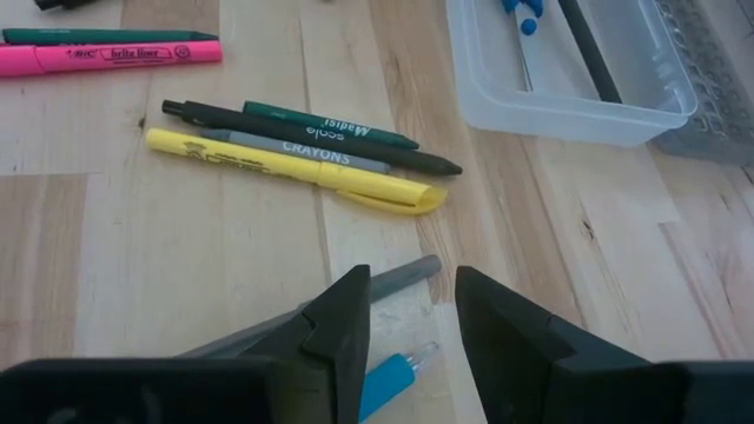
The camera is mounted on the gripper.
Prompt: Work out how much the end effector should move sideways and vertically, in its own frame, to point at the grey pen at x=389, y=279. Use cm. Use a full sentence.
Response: The alignment correction needed for the grey pen at x=389, y=279 in the gripper's frame is 0.6 cm to the left and 3.1 cm down.

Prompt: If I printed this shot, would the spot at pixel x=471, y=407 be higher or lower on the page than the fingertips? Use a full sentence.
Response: The spot at pixel x=471, y=407 is lower in the shot.

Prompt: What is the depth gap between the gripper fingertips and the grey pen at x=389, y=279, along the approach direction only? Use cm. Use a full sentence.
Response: Counting only the direction the gripper points, the grey pen at x=389, y=279 is ahead of the jaw tips by 5.3 cm.

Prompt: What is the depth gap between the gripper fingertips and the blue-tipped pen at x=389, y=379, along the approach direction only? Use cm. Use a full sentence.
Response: Counting only the direction the gripper points, the blue-tipped pen at x=389, y=379 is ahead of the jaw tips by 2.0 cm.

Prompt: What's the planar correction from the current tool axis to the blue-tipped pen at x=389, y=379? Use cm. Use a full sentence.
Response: To line the gripper up with the blue-tipped pen at x=389, y=379 in its own frame, it should move 0.7 cm to the left and 5.6 cm down.

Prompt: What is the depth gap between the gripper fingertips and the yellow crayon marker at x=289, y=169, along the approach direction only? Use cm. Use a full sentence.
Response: Counting only the direction the gripper points, the yellow crayon marker at x=289, y=169 is ahead of the jaw tips by 7.4 cm.

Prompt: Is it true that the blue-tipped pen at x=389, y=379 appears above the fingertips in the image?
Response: No.

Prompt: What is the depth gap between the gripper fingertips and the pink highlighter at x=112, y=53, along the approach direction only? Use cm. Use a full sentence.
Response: Counting only the direction the gripper points, the pink highlighter at x=112, y=53 is ahead of the jaw tips by 9.1 cm.

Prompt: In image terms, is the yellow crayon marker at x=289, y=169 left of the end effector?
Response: yes

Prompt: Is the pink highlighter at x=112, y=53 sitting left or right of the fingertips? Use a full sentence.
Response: For alignment with the pink highlighter at x=112, y=53, the direction of travel is left.

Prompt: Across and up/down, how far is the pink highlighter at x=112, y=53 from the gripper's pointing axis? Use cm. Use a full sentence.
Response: The sideways and vertical offset from the gripper's axis to the pink highlighter at x=112, y=53 is 13.2 cm to the left and 6.4 cm up.

